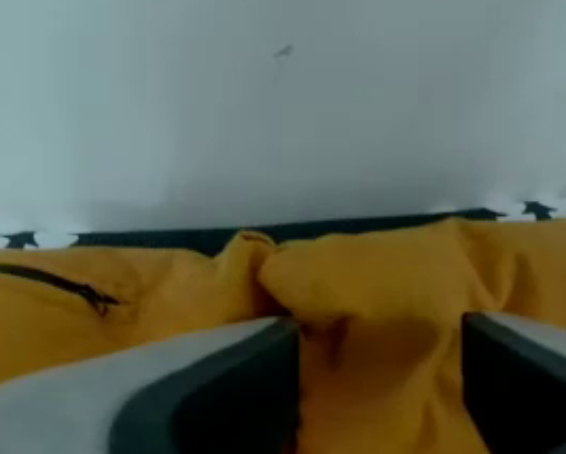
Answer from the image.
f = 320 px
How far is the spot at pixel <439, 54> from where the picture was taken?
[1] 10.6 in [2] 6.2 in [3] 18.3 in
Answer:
[2]
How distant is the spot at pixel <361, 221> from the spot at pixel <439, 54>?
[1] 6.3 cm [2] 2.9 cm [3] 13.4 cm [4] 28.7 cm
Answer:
[3]
